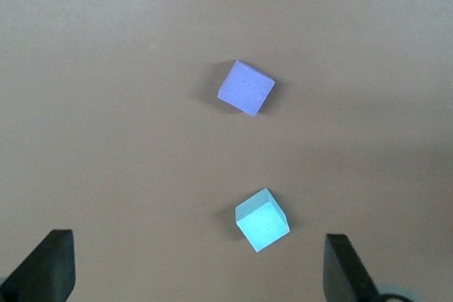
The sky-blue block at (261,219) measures 6.7 centimeters across.
